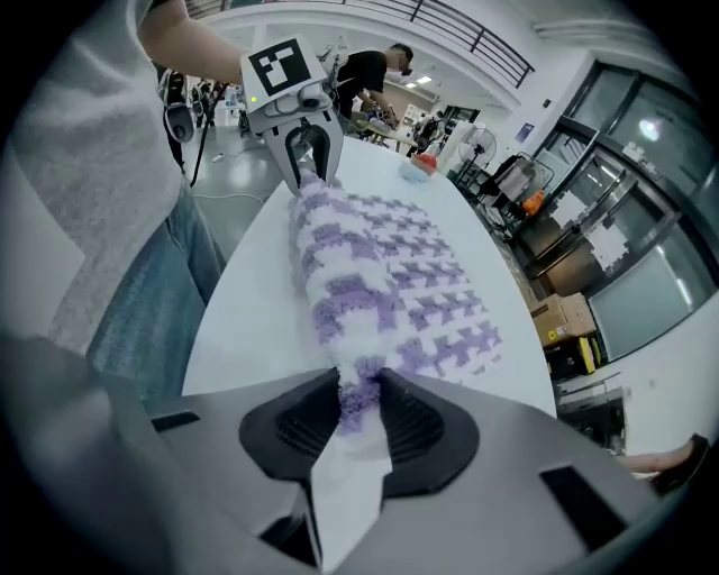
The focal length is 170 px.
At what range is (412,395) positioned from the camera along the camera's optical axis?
72 mm

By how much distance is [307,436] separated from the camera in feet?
0.228

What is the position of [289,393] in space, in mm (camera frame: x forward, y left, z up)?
(71, 32, -51)

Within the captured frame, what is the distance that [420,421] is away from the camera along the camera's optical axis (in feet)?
0.216

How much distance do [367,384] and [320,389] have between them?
0.111 feet

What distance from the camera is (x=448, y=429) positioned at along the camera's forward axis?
4.7 centimetres

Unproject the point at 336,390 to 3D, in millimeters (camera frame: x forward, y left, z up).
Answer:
(97, 12, -64)

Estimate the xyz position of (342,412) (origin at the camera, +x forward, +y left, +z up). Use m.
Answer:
(0.100, 0.009, -0.084)

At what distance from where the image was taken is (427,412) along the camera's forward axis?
63 mm

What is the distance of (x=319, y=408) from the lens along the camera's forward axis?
81 mm

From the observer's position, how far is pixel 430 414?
6.1cm

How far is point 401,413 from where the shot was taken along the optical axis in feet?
0.260

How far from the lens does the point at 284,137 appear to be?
0.520 ft
